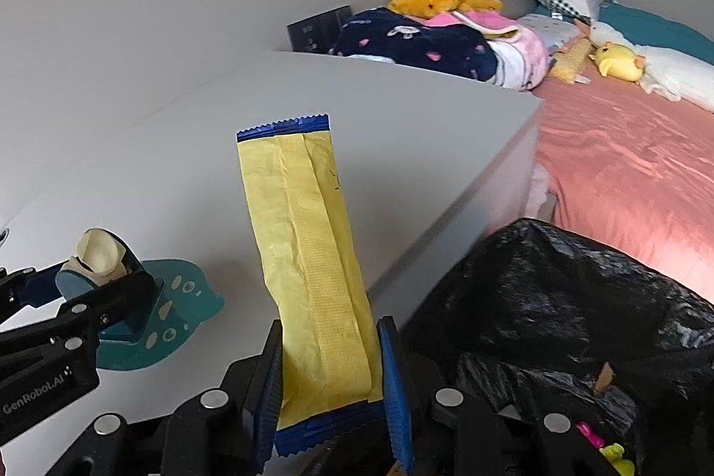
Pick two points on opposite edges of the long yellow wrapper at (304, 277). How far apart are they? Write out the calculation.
True size ≈ 3.2 cm
Endpoints: (266, 283), (359, 270)
Size in pixels = √((359 − 266)² + (283 − 270)²) = 94 px
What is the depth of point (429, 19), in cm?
66.8
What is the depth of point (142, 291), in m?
0.15
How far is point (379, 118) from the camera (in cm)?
33.8
